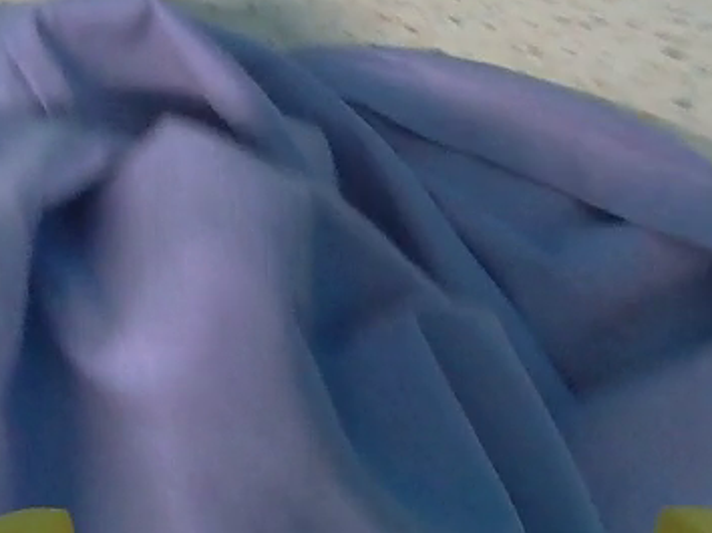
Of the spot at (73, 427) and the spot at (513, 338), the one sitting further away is the spot at (513, 338).
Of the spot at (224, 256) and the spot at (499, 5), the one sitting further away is the spot at (499, 5).
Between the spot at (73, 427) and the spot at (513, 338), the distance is 11.1 centimeters.
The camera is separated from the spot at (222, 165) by 14.9 centimeters.
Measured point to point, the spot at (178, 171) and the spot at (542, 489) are 9.8 centimeters apart.
